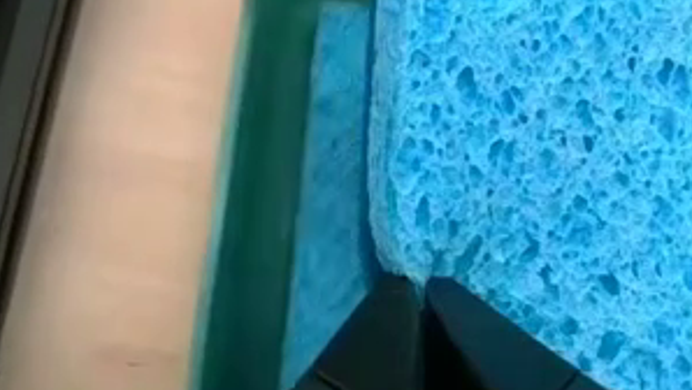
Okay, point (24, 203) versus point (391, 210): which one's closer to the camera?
point (391, 210)
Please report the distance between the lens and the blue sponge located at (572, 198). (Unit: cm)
10.9
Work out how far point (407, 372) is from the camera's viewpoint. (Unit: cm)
7.3
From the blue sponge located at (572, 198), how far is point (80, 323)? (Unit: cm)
11.1
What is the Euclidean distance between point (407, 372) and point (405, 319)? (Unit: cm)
1.4
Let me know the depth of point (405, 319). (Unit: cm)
8.8
